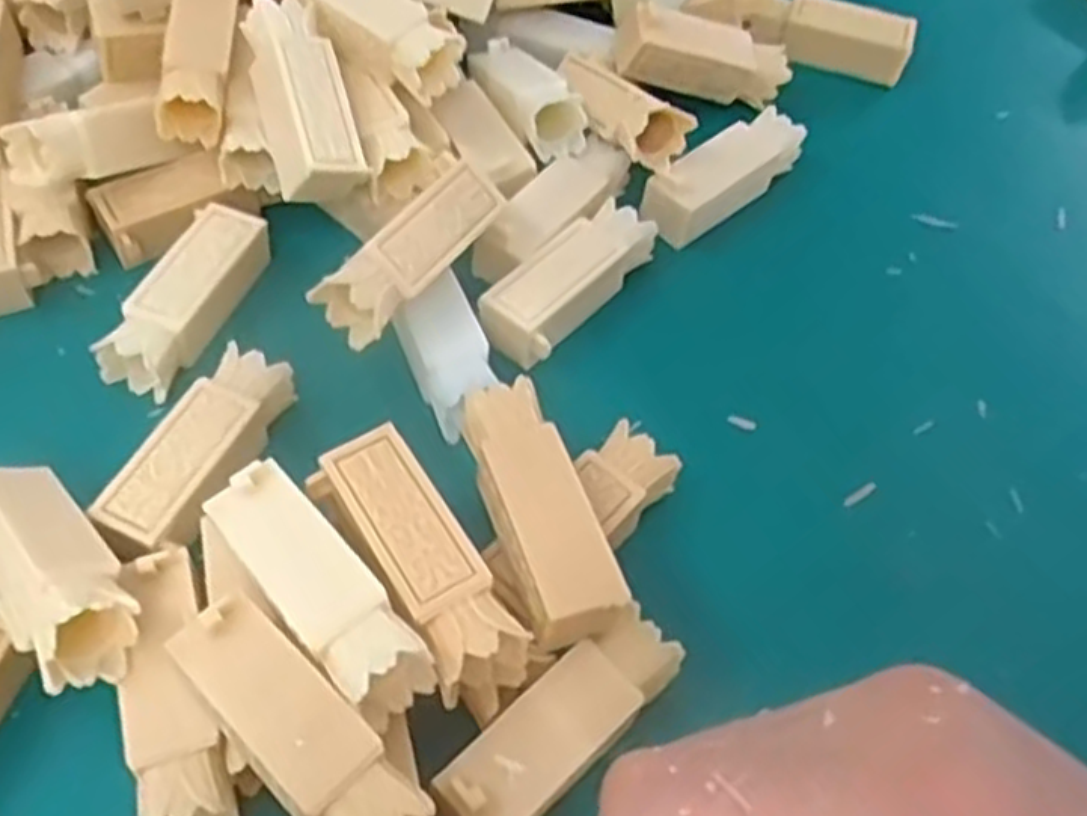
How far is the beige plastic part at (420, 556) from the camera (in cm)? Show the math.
Endpoints: (335, 448), (502, 707)
Physical span ≈ 7.0 cm
Apparent span = √((502 - 335)² + (707 - 448)²) = 308 px
Focal length ≈ 1030 px
Distance = focal length × physical span / apparent span = 1030 × 7.0 / 308 = 23.4 cm
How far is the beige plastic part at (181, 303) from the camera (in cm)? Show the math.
Endpoints: (247, 213), (114, 384)
Physical span ≈ 6.4 cm
Apparent span = √((247 - 114)² + (384 - 213)²) = 217 px
Distance = focal length × physical span / apparent span = 1030 × 6.4 / 217 = 30.4 cm
